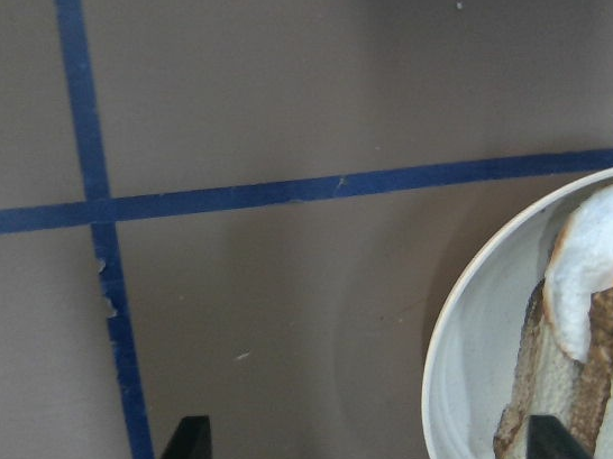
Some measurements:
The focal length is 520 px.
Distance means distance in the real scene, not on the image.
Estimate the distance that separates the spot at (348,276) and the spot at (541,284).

0.090 m.

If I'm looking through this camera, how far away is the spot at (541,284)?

0.238 m.

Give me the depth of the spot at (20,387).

0.230 m.

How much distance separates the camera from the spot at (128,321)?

0.230 m.

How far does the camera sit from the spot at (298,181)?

0.224 m.

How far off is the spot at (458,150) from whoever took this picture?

0.230 m.

